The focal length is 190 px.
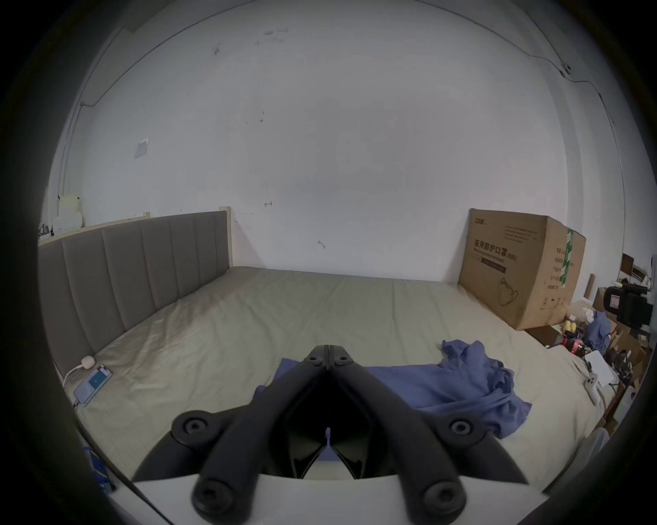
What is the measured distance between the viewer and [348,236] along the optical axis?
1.094m

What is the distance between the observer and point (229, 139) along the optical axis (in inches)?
38.13

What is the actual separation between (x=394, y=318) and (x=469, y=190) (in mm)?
969

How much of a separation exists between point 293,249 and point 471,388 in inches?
41.85

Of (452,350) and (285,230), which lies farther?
(285,230)

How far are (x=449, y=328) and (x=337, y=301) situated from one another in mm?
451

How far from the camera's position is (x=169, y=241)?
2.016ft

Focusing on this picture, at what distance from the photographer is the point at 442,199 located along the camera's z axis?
994mm

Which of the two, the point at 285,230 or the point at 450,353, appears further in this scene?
the point at 285,230

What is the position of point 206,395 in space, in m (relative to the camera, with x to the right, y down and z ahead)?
(-0.261, 0.281, 0.295)

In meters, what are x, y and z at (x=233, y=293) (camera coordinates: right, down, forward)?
(-0.423, 0.132, 0.786)

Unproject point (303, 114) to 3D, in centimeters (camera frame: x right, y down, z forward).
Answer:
(-14.9, -86.8, 91.3)

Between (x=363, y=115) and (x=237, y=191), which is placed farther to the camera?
(x=237, y=191)

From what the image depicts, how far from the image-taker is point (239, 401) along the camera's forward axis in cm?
30.4

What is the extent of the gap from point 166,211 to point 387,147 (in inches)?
62.72

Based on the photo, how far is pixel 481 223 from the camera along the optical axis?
88.3 cm

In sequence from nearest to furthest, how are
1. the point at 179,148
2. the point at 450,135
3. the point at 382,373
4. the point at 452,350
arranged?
the point at 382,373, the point at 452,350, the point at 450,135, the point at 179,148

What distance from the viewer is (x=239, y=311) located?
64.4 cm

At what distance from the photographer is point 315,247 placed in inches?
44.33

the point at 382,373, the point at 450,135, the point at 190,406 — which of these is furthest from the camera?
the point at 450,135

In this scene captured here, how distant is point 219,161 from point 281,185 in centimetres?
48.3

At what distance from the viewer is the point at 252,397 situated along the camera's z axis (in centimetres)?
31.9

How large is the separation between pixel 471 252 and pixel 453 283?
9.12 inches
